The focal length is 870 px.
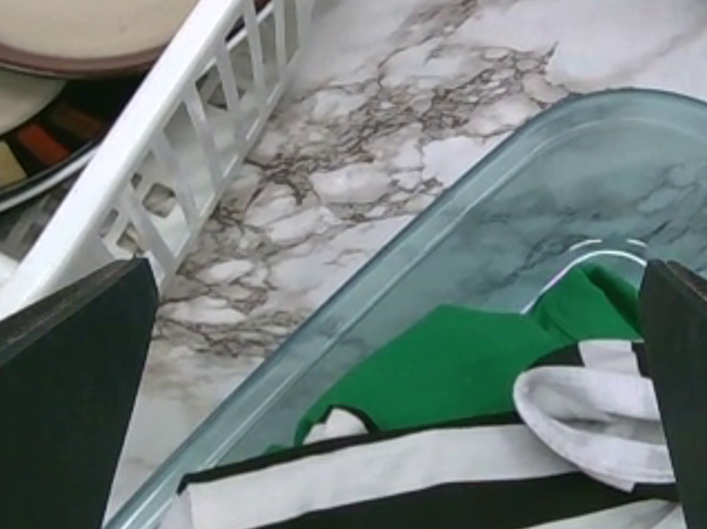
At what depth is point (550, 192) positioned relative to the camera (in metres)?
0.437

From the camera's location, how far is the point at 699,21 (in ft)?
1.542

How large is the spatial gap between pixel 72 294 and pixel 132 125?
16.2 cm

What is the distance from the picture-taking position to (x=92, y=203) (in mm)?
273

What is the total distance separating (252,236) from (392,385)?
0.132 metres

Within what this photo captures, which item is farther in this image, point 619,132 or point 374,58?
point 374,58

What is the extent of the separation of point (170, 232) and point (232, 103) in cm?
6.2

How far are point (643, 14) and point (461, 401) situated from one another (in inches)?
10.62

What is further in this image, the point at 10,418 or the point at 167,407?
the point at 167,407

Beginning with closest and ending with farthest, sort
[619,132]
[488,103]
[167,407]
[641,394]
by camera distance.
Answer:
[641,394]
[619,132]
[167,407]
[488,103]

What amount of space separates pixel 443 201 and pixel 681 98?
0.114 m

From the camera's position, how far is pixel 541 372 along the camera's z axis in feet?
0.961

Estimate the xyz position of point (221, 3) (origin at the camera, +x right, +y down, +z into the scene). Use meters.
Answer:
(-0.045, -0.090, 0.296)

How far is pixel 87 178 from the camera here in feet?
0.901

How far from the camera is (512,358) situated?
34.1 cm

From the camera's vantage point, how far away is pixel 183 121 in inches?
13.60

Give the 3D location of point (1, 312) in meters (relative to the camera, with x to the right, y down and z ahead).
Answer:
(-0.100, 0.013, 0.261)

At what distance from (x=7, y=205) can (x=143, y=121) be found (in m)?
0.124

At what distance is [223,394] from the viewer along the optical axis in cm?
41.6

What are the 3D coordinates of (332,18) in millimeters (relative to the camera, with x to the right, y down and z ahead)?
(-12, -139, 484)

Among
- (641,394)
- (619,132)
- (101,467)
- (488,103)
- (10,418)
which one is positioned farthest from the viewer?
(488,103)

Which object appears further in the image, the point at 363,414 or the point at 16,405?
the point at 363,414

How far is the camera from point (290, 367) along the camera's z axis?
345 mm
